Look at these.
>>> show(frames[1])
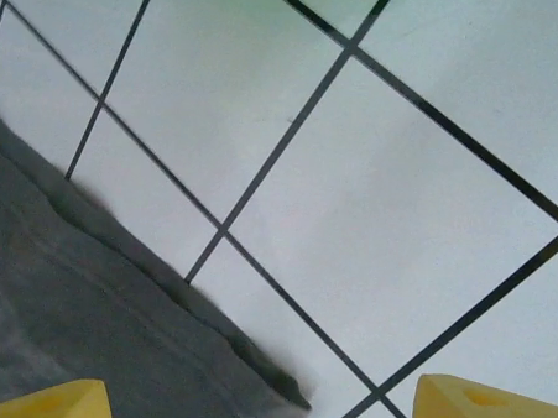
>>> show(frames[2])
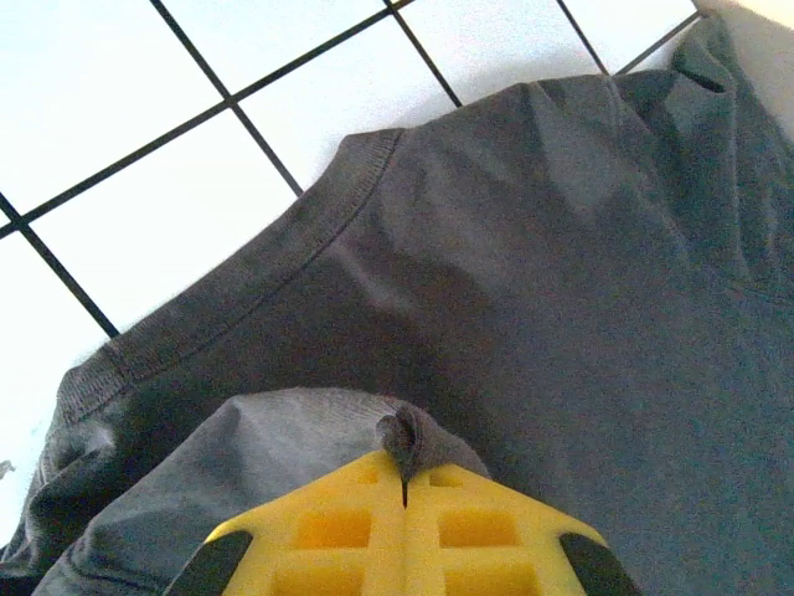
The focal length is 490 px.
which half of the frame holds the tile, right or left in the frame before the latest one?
right
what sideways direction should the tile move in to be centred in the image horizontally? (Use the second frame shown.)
right
